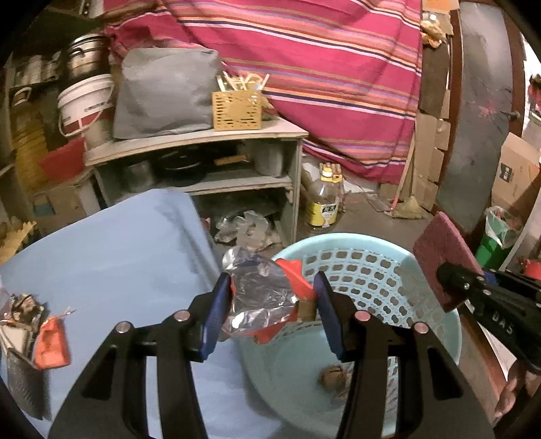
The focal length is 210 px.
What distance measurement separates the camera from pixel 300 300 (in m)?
0.11

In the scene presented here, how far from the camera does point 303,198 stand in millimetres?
1093

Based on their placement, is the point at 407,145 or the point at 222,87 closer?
the point at 222,87

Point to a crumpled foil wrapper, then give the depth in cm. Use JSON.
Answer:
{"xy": [260, 297], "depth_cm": 11.0}

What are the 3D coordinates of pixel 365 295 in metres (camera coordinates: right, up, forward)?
(0.154, -0.120, 0.302)

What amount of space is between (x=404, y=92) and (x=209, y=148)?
118.2cm

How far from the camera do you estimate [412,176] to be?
3.913ft

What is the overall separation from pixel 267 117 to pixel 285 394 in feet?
2.83

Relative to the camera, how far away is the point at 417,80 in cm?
86.2

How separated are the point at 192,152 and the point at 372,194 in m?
1.27

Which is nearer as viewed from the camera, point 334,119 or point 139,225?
point 139,225

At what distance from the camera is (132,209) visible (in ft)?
1.12

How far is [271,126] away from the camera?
2.175 feet

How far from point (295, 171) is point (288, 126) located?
0.16 metres

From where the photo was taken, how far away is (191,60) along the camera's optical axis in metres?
0.48

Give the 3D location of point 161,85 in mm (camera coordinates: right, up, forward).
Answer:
(-361, 450, 504)

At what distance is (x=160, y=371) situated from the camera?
0.04 metres

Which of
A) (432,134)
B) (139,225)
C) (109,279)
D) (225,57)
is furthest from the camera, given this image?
(432,134)
